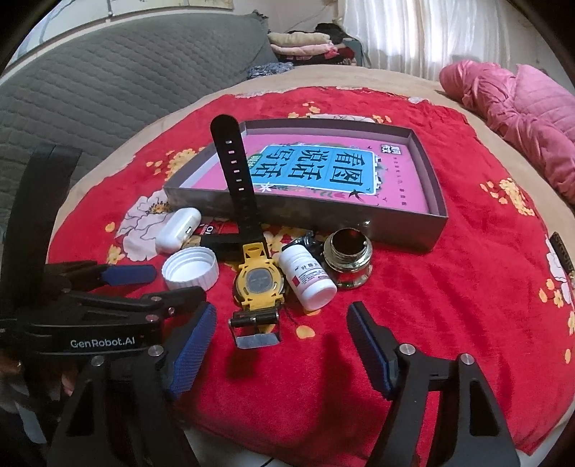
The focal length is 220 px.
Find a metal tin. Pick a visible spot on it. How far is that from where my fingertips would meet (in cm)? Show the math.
Where the fingertips would meet: pixel (285, 307), depth ≈ 12.9 cm
Metal tin: pixel (348, 250), depth ≈ 15.1 cm
Forward = object depth - fingertip depth = 15.1 - 12.9 = 2.2 cm
Right of the fingertips ≈ 4.4 cm
Down from the fingertips ≈ -3.4 cm
Total distance = sqrt(forward^2 + right^2 + down^2) = sqrt(2.2^2 + 4.4^2 + (-3.4)^2) = 6.0 cm
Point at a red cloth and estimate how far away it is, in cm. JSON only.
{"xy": [298, 401], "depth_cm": 11.0}
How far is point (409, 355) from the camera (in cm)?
6.6
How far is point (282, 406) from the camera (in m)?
0.109
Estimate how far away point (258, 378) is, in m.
0.122
